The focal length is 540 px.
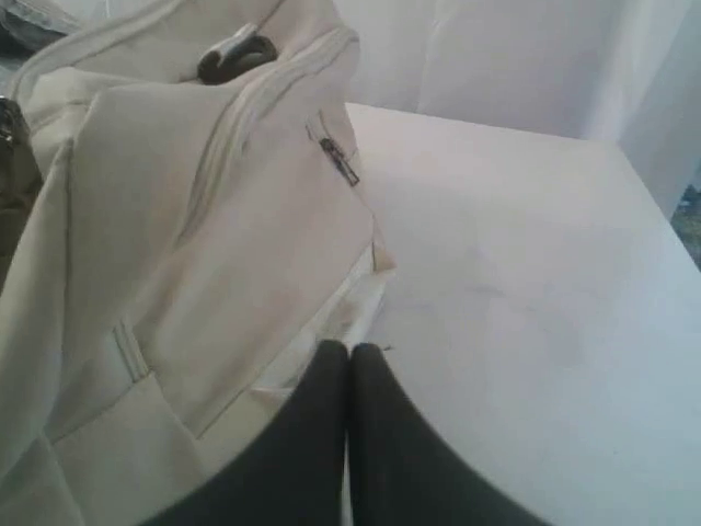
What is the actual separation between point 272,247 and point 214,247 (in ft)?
0.15

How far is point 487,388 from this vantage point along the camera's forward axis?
0.34 metres

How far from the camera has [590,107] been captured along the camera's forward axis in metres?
0.75

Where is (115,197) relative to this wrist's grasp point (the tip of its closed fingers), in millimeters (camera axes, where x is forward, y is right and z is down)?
(63, -78, -47)

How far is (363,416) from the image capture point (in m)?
0.09

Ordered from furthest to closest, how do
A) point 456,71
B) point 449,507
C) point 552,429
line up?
point 456,71 > point 552,429 > point 449,507

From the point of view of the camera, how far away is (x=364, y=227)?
0.39m

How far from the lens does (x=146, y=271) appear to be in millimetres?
196

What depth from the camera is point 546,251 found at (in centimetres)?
47.9

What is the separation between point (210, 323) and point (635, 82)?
2.112 feet

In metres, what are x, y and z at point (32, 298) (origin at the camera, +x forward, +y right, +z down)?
(0.180, -0.105, 0.019)

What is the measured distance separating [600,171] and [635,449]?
39.5 cm

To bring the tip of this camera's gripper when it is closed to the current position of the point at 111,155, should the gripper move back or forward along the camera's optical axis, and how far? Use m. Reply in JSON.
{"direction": "forward", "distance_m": 0.061}

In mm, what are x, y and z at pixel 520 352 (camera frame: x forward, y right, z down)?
(373, 118, 76)

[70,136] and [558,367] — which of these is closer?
[70,136]

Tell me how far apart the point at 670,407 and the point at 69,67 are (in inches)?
15.04

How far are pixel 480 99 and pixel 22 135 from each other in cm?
67.8

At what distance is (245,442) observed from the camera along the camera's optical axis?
0.28m

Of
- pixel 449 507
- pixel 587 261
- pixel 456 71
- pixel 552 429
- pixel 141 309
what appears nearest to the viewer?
pixel 449 507

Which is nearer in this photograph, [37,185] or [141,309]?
[37,185]

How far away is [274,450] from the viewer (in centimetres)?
7.4

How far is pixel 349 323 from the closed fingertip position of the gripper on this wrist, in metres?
0.20

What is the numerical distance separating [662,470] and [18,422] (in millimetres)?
321

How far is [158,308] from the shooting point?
255mm

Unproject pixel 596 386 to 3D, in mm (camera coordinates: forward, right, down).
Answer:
(353, 160, 94)

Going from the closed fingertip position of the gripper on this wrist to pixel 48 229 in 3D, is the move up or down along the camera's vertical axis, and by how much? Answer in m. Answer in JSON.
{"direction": "up", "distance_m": 0.036}
